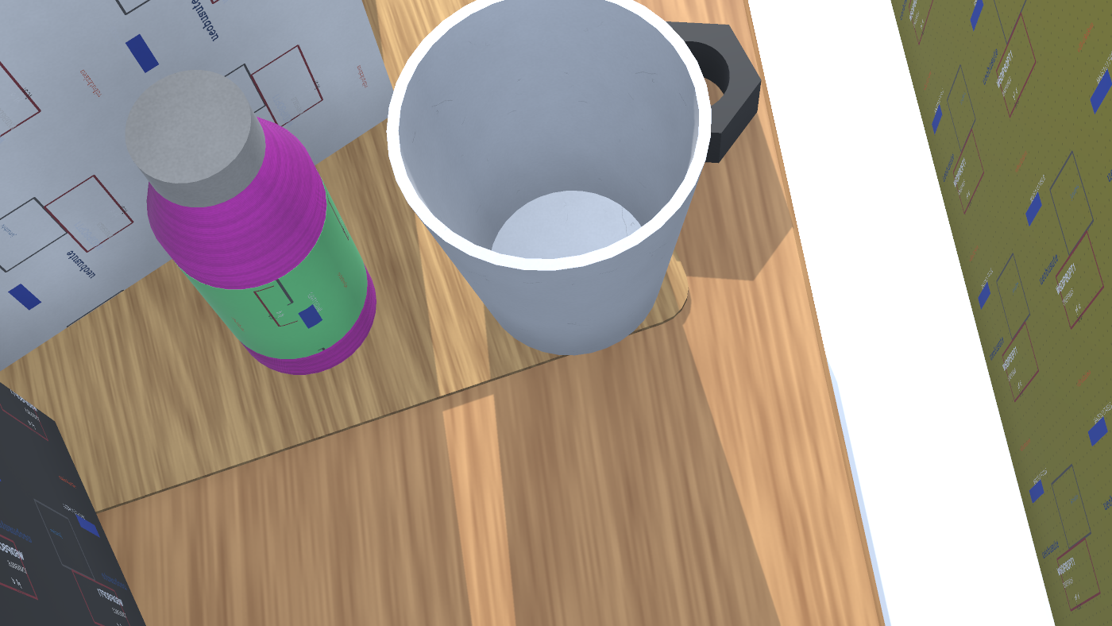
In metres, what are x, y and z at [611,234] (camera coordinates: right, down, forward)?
(0.017, -0.024, 0.437)

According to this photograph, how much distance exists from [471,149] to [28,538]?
6.15 inches

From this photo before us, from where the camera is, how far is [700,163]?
342 mm

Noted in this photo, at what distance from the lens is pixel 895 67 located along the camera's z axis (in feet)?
4.045

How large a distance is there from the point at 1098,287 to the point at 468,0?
537 mm

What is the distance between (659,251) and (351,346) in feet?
0.376

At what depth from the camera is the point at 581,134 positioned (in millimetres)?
416

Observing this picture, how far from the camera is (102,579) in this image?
0.389 m

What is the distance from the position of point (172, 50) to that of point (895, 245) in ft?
2.918

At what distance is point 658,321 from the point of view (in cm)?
43.0

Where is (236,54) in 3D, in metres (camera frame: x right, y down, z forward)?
(-0.088, -0.071, 0.388)

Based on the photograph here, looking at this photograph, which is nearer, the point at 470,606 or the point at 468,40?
the point at 468,40

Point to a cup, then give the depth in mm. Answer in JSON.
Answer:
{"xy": [554, 160], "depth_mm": 428}

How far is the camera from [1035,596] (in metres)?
1.064

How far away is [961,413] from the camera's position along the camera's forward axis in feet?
3.669

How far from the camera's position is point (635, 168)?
0.416 meters

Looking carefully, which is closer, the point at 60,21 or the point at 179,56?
the point at 60,21

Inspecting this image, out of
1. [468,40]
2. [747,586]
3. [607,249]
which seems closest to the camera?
[607,249]
